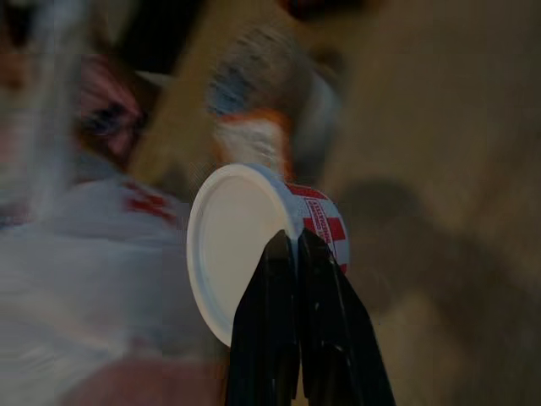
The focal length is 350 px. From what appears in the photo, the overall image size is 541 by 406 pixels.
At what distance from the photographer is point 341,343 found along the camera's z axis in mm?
64

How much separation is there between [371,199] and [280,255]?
0.347 feet

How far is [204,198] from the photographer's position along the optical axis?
0.15m

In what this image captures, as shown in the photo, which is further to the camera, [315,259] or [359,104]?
[359,104]

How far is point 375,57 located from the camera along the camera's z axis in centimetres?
21.5

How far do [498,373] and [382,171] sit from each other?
0.10m

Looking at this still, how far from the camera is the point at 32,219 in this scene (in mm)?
189

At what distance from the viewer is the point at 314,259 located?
0.09 meters

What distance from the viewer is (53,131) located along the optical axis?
0.20 meters

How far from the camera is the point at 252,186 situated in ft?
0.43

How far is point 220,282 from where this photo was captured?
0.478ft

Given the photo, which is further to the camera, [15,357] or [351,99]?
[351,99]

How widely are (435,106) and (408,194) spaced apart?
4.9 centimetres

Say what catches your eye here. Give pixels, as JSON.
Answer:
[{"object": "small white-lidded cup", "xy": [254, 245]}]

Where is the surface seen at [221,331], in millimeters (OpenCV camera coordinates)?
(-21, 52, 137)

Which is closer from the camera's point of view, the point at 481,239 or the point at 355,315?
the point at 355,315

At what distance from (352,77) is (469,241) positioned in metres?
0.13

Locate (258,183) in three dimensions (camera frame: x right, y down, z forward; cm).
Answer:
(-0.5, -0.7, 12.1)
